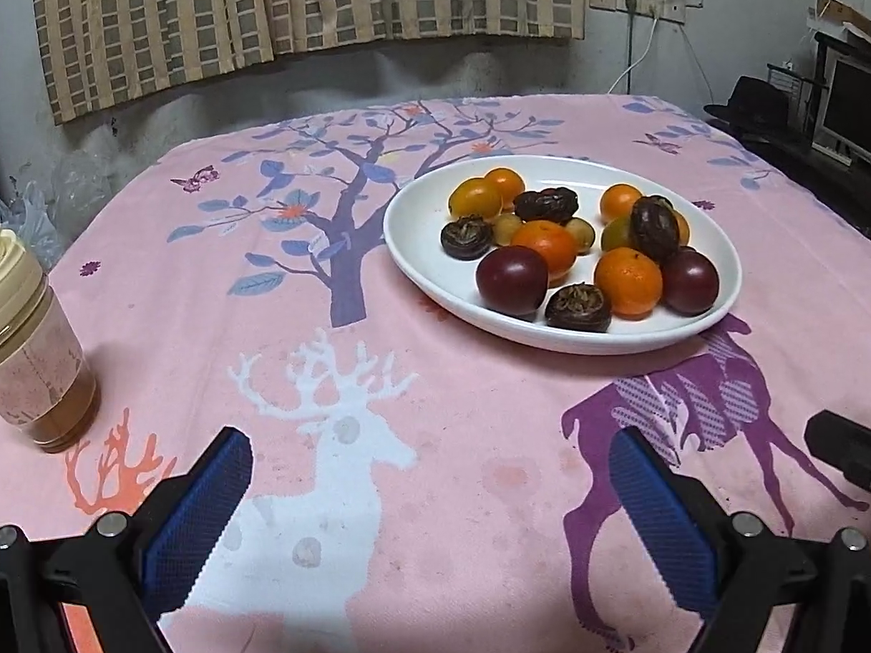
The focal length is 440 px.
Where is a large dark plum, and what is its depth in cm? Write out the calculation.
Location: (512, 276)
Edges: (476, 281), (547, 281)
Apparent size = 547 - 476 = 71 px
True size ≈ 4.0 cm
Distance = focal length × true size / apparent size = 440 × 4.0 / 71 = 24.8 cm
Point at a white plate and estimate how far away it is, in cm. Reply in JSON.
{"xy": [417, 212], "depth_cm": 33.4}
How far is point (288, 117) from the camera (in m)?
1.045
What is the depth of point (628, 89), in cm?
108.0
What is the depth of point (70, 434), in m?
0.197
